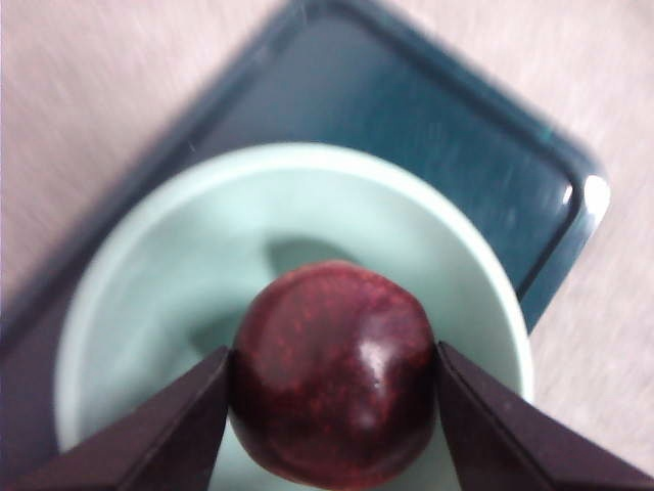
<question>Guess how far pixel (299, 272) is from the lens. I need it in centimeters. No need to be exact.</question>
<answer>13 centimeters</answer>
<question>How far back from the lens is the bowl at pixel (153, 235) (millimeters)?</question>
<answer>140 millimeters</answer>
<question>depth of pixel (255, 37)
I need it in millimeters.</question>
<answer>216 millimeters</answer>
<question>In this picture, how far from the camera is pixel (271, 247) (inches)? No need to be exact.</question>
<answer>7 inches</answer>
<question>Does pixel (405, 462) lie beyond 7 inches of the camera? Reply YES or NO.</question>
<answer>NO</answer>
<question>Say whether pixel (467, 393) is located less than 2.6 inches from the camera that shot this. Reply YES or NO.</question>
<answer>NO</answer>
